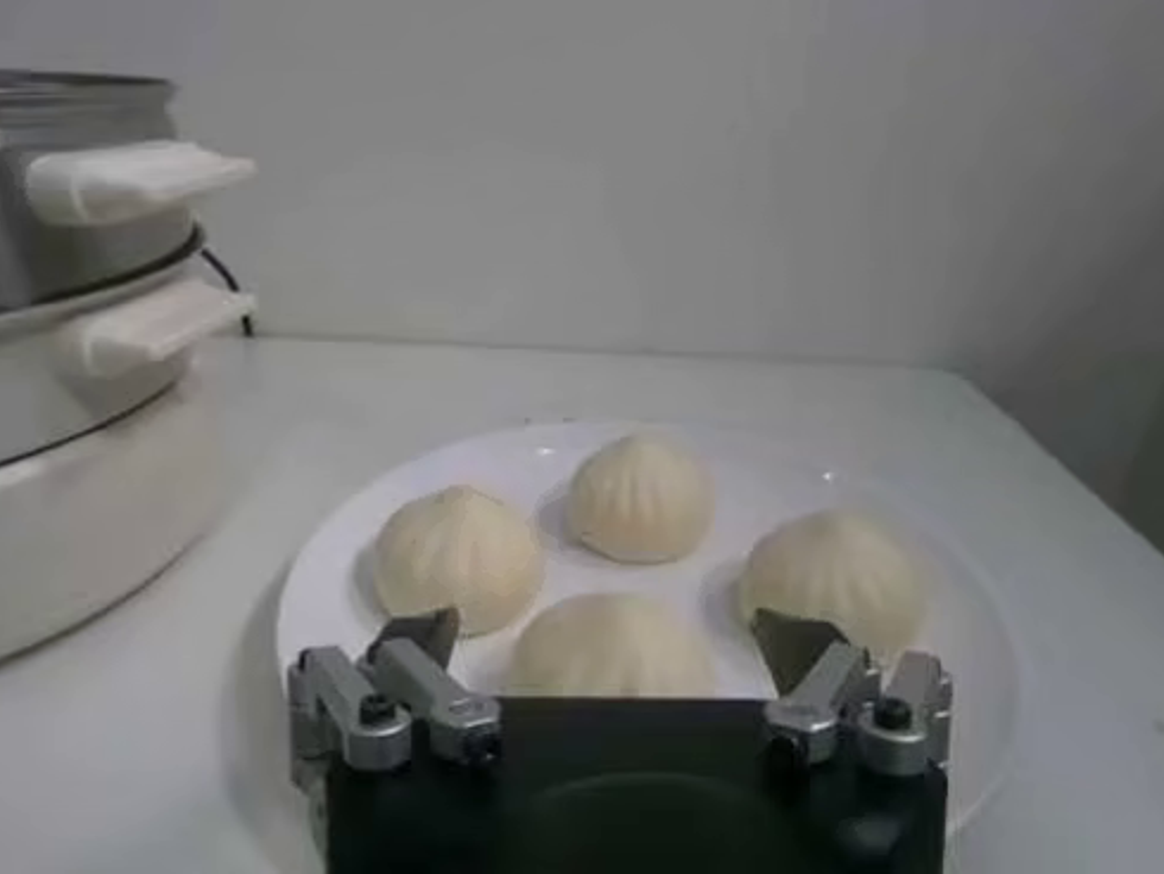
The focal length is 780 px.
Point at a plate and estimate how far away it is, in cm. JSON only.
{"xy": [333, 552], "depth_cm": 36.0}
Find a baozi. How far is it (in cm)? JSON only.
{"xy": [640, 497], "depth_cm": 38.4}
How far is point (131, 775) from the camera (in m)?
0.280
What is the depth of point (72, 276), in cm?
28.5
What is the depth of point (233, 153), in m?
0.624
